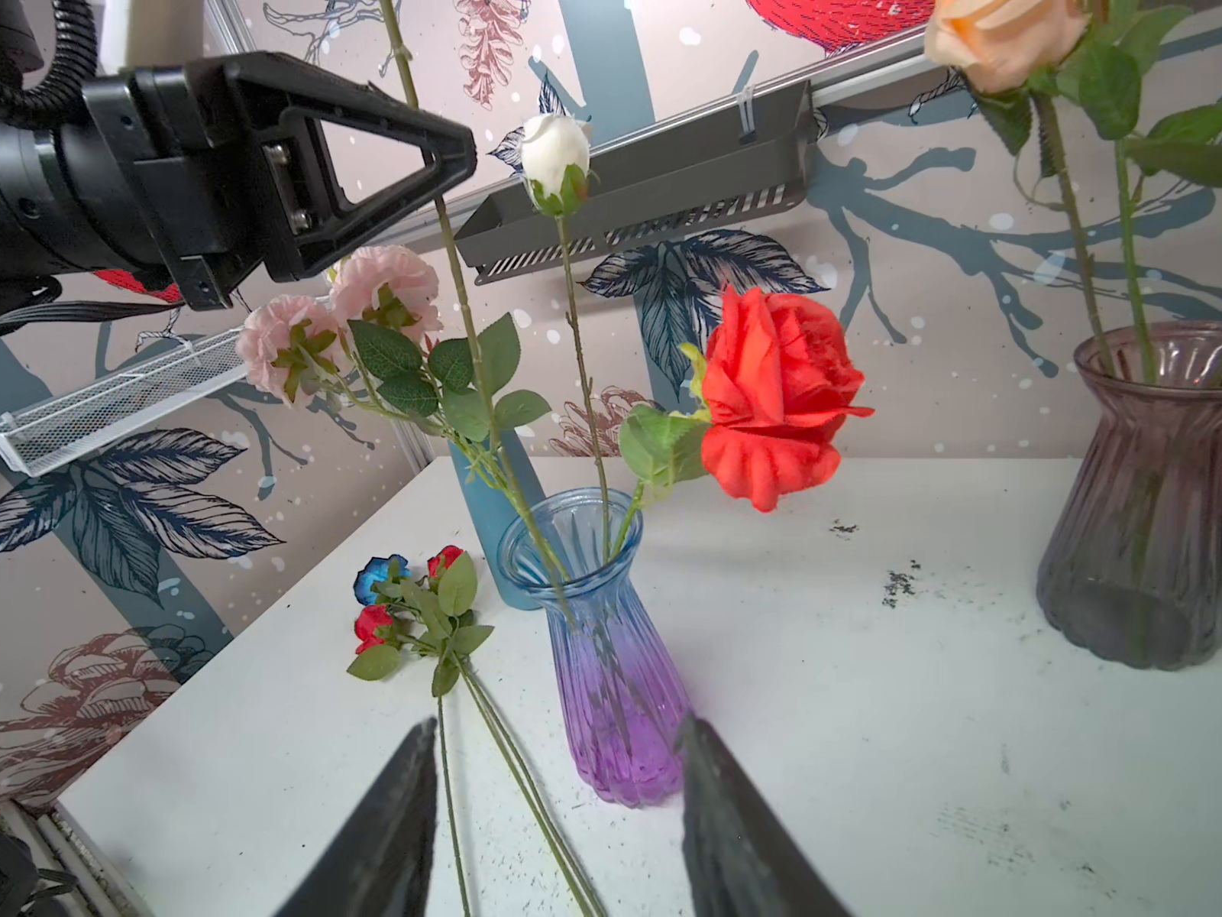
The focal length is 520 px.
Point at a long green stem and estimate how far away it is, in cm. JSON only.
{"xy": [1044, 103], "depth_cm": 24.3}
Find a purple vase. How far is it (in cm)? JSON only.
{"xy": [626, 704], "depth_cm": 36.2}
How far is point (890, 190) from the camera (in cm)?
54.9
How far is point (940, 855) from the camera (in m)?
0.32
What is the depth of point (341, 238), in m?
0.20
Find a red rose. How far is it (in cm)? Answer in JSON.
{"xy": [779, 390], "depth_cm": 19.4}
